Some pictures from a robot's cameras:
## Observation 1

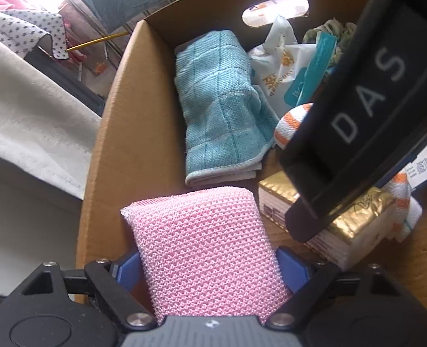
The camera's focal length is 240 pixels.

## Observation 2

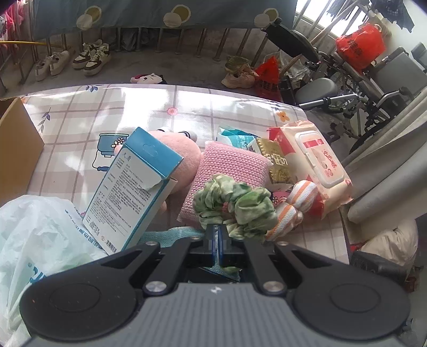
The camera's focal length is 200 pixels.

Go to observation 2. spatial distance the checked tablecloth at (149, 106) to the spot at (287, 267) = 353 mm
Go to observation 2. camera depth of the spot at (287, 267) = 74 mm
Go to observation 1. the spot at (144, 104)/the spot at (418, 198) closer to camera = the spot at (418, 198)
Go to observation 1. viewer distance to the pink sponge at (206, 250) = 119 mm
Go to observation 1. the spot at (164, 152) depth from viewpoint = 216 mm
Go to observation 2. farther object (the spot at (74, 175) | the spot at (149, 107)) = the spot at (149, 107)
